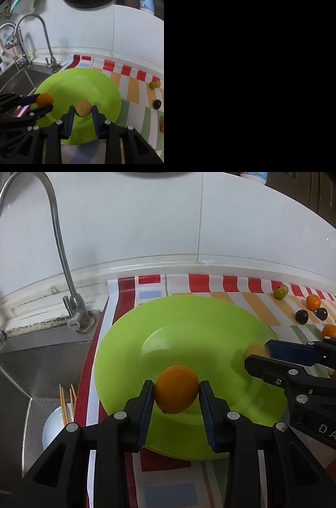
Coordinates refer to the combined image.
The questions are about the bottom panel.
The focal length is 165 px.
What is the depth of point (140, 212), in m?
0.215
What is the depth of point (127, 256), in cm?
27.4
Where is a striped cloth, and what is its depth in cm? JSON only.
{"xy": [232, 284], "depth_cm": 31.9}
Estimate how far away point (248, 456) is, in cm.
4.9
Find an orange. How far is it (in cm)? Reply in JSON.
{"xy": [176, 389], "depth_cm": 10.9}
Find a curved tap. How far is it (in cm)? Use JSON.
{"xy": [58, 240], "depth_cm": 14.3}
